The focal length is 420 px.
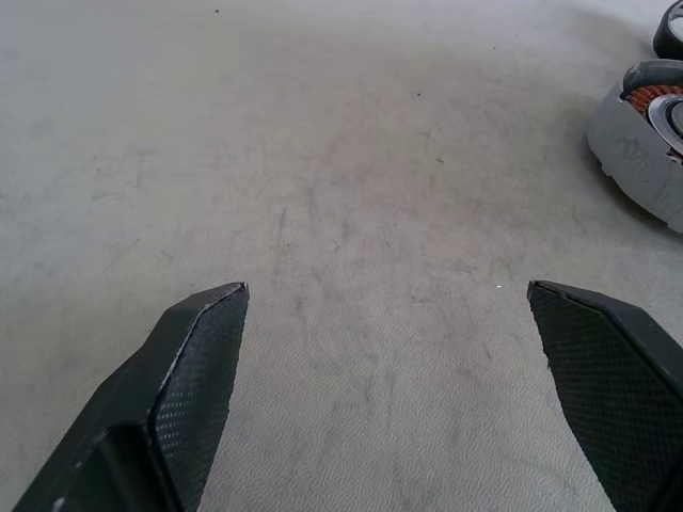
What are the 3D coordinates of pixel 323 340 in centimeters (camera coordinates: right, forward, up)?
(-0.4, 11.1, -2.2)

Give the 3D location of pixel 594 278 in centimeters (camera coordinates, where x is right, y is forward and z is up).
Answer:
(8.4, 13.8, -0.7)

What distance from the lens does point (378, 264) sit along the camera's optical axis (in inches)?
5.09

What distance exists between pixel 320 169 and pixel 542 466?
0.111 meters

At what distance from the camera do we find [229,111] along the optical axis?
0.531ft

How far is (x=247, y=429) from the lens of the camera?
0.094m

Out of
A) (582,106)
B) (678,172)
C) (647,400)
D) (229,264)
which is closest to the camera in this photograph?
(647,400)

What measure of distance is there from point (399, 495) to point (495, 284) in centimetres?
6.9

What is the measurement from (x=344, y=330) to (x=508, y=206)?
0.081 m

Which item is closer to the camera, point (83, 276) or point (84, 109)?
point (83, 276)

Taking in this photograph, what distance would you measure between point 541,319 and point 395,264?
1.88 inches

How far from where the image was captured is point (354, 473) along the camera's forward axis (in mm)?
92

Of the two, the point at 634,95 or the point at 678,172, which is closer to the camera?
the point at 678,172

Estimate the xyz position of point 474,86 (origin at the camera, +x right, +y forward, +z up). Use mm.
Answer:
(63, 198, 81)

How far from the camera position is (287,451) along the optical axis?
0.304 feet

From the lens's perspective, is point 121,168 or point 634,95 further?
point 634,95

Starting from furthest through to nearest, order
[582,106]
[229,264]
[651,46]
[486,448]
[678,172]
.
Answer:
[651,46]
[582,106]
[678,172]
[229,264]
[486,448]

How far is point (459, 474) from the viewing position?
95 mm

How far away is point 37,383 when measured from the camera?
0.094m

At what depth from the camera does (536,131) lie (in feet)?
0.602

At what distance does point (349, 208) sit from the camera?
141 millimetres

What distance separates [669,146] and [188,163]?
6.58 inches
